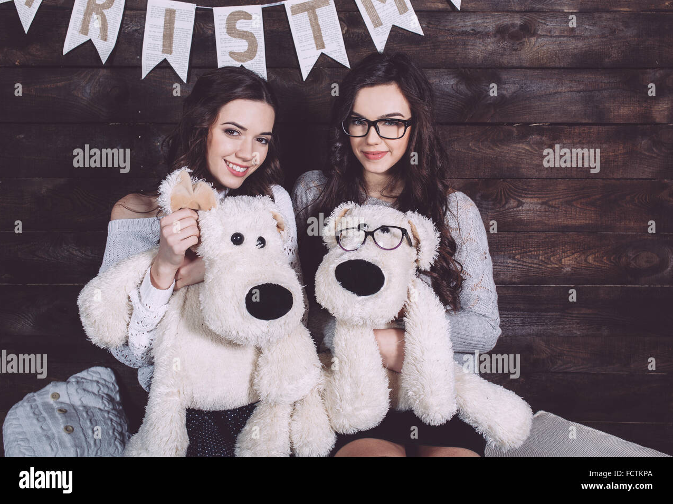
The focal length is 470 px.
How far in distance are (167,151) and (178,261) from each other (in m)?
0.65

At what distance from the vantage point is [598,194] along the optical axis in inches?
56.9

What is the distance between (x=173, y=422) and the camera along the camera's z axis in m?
0.84

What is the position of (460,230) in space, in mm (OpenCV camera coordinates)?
(312, -55, 1179)

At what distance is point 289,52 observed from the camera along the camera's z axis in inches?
54.5

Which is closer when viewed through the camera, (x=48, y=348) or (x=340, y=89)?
(x=340, y=89)

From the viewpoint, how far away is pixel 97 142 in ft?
4.64

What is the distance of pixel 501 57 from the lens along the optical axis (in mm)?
1387

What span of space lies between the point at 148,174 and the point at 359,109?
701mm

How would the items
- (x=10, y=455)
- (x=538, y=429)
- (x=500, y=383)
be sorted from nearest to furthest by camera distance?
(x=10, y=455) < (x=538, y=429) < (x=500, y=383)

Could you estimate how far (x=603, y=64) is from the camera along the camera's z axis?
140 centimetres

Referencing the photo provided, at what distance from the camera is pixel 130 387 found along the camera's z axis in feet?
4.96

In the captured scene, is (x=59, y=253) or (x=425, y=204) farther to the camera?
(x=59, y=253)

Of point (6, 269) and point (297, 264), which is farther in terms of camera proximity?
point (6, 269)

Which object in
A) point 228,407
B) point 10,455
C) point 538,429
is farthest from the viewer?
point 538,429

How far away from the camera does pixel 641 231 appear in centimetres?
145

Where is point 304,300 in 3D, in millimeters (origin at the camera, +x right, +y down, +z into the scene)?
(-66, 100, 969)

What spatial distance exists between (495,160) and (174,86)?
990mm

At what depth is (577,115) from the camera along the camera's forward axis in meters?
1.41

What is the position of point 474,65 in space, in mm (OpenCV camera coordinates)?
(409, -554, 1390)

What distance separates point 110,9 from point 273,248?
40.2 inches

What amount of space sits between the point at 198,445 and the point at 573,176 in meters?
1.28

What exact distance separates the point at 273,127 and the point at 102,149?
582mm
